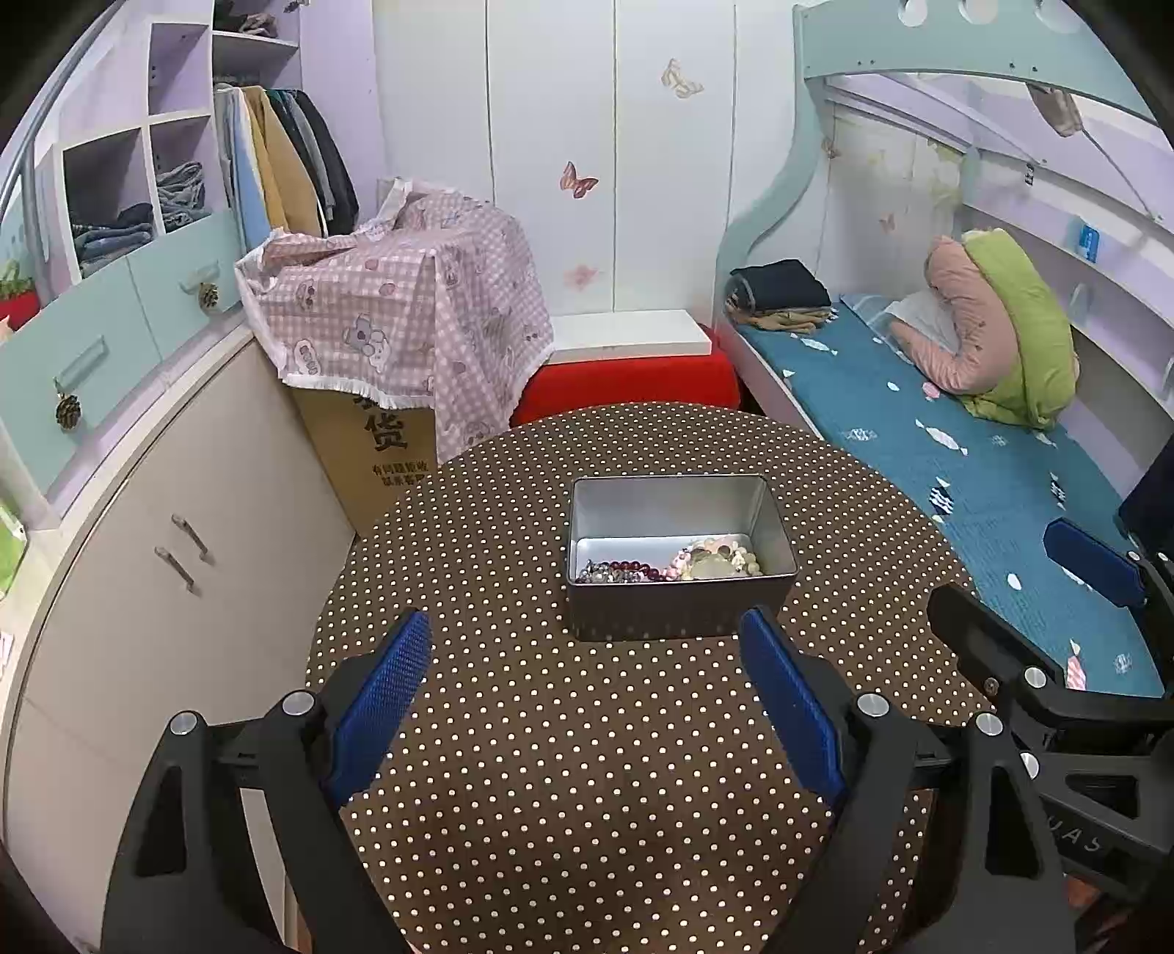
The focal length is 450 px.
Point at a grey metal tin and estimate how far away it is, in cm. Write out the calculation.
Position in the image: (588, 514)
Endpoints: (679, 474), (683, 639)
Size in pixels = sqrt((683 - 679)^2 + (639 - 474)^2) = 165 px
Physical size ≈ 11.8 cm
Depth = focal length * physical size / size in pixels = 450 * 11.8 / 165 = 32.2 cm
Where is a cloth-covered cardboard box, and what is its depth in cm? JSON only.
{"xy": [381, 323], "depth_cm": 78.9}
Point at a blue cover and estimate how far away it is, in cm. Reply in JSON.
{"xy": [954, 456], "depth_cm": 88.6}
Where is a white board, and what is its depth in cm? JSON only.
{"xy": [630, 334], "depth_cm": 145.0}
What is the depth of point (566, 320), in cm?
155.9
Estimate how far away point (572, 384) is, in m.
1.37
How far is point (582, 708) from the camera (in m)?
0.27
